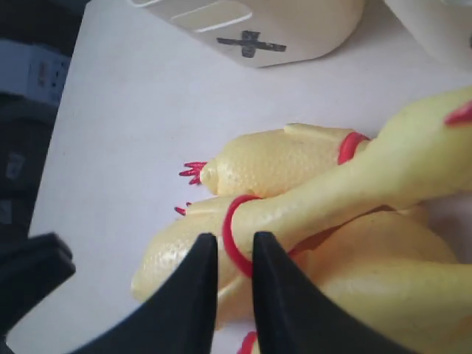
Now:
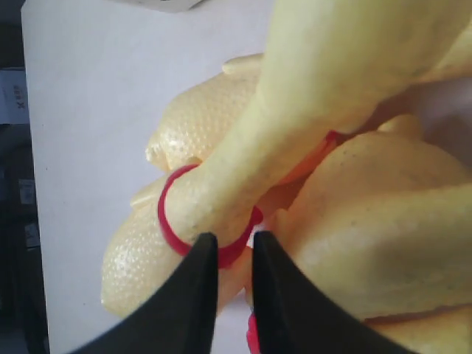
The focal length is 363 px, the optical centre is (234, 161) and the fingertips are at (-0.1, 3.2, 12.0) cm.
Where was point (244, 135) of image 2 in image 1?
[326, 189]
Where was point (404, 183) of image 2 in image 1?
[413, 253]
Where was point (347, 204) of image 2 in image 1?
[370, 258]
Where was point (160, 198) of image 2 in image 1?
[227, 214]
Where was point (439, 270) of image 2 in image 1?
[431, 320]
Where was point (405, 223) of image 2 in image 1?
[415, 280]
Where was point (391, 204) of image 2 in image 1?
[406, 265]
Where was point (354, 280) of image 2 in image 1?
[366, 316]
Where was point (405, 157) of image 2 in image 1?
[418, 236]
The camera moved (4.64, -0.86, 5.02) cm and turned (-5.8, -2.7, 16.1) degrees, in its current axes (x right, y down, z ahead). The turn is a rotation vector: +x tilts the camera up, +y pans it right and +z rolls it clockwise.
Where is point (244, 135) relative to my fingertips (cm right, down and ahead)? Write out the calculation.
Match in image 1: (326, 189)
Lens distortion: small
Corrected for the turn = (326, 189) rotated by (5.8, 2.7, -16.1) degrees = (343, 123)
Parallax in x = 343 - 244 = 99 px
Pixels from centre = 343 - 234 = 109 px
Depth = (focal length × move right - pixels from centre × move ahead) / parallax = (363 × 4.64 - 109 × 5.02) / 99 = (1684.32 - 547.18) / 99 = 1137.14 / 99 = 11.5 cm
Right of the camera = (x - centre x) × depth / focal length = (244 - 234) × 11.5 / 363 = 0.3 cm
Down from the camera = (y - centre y) × depth / focal length = (135 - 161) × 11.5 / 363 = -0.8 cm
Offset = (right, down, depth) - fingertips = (0.3, -0.8, 11.5) - (-0.1, 3.2, 12.0) = (0.4, -4.0, -0.5) cm
Between the fingers? no
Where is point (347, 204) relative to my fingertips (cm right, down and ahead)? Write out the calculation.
Match in image 1: (370, 258)
Lens distortion: small
Corrected for the turn = (370, 258) rotated by (5.8, 2.7, -16.1) degrees = (404, 178)
Parallax in x = 404 - 347 = 57 px
Pixels from centre = 404 - 234 = 170 px
Depth = (focal length × move right - pixels from centre × move ahead) / parallax = (363 × 4.64 - 170 × 5.02) / 57 = (1684.32 - 853.4) / 57 = 830.92 / 57 = 14.6 cm
Right of the camera = (x - centre x) × depth / focal length = (347 - 234) × 14.6 / 363 = 4.5 cm
Down from the camera = (y - centre y) × depth / focal length = (204 - 161) × 14.6 / 363 = 1.7 cm
Offset = (right, down, depth) - fingertips = (4.5, 1.7, 14.6) - (-0.1, 3.2, 12.0) = (4.6, -1.5, 2.6) cm
Between the fingers? no
